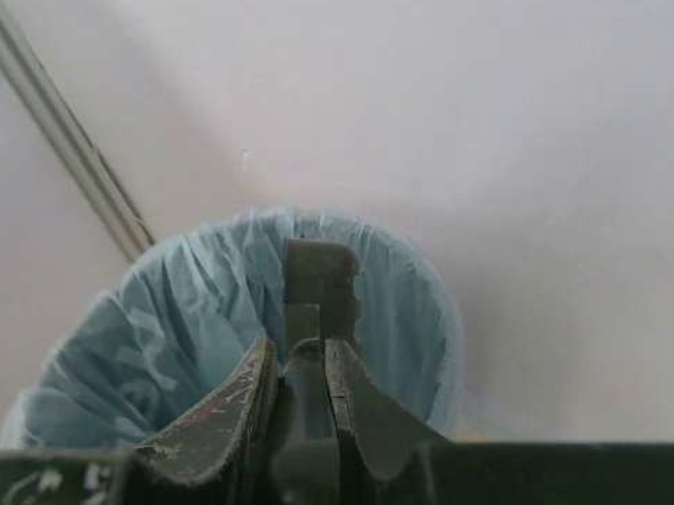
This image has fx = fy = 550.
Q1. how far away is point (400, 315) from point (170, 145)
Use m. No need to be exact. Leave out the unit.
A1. 0.32

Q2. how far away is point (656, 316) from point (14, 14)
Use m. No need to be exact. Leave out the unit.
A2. 0.61

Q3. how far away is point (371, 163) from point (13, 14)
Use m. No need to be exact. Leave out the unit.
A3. 0.40

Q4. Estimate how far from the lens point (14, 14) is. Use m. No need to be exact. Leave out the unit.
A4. 0.53

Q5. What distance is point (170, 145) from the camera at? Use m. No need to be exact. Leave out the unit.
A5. 0.54

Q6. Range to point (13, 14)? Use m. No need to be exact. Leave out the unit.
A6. 0.53

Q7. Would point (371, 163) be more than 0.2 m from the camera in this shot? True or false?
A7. True

